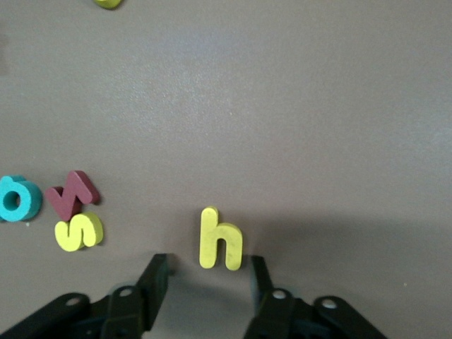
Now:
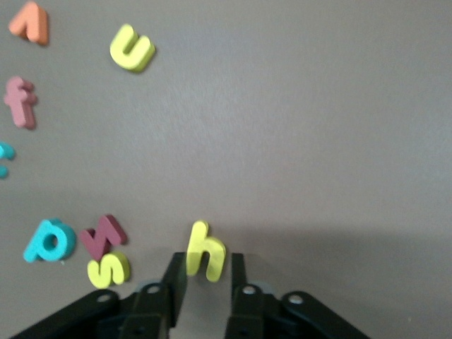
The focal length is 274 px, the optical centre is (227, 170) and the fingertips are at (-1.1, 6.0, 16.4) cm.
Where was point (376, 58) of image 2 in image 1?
out of view
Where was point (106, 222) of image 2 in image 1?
[75, 178]
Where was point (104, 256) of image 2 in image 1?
[74, 217]
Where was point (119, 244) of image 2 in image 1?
[90, 203]
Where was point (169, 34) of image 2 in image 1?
out of view
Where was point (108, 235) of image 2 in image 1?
[78, 193]
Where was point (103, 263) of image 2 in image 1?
[73, 224]
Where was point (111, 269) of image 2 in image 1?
[82, 231]
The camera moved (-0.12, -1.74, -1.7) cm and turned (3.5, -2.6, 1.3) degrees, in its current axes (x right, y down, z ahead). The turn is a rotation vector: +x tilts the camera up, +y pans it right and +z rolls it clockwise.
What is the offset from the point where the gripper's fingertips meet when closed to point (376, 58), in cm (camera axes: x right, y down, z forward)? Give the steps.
In image 1: out of view, so can't triangulate
Estimated depth ≈ 16.5 cm
Right of the camera = (x - centre x) * depth / focal length = (376 - 227) * 16.5 / 274 = 9.0 cm
Down from the camera = (y - centre y) * depth / focal length = (58 - 170) * 16.5 / 274 = -6.7 cm
From the fingertips = (right, down, depth) - fingertips = (9.0, -6.7, 16.5) - (-1.1, 6.0, 16.4) = (10.1, -12.7, 0.1) cm
Would the fingertips close on that exact spot? no
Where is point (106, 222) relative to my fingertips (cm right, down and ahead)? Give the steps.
In image 1: (75, 178)
Lens distortion: small
Without the rotation = (75, 178) rotated by (-3.5, 2.6, -1.3) degrees = (91, 198)
Shift in y = 198 - 222 = -24 px
Pixels from centre = 198 - 170 = 28 px
Depth = (focal length * move down - pixels from centre * move ahead) / shift = (274 * (-1.74) - 28 * (-1.7)) / (-24) = (-476.76 - (-47.6)) / (-24) = -429.16 / (-24) = 17.9 cm
Right of the camera = (x - centre x) * depth / focal length = (106 - 227) * 17.9 / 274 = -7.9 cm
Down from the camera = (y - centre y) * depth / focal length = (222 - 170) * 17.9 / 274 = 3.4 cm
From the fingertips = (right, down, depth) - fingertips = (-7.9, 3.4, 17.9) - (-1.1, 6.0, 16.4) = (-6.8, -2.6, 1.5) cm
Would the fingertips close on that exact spot? no
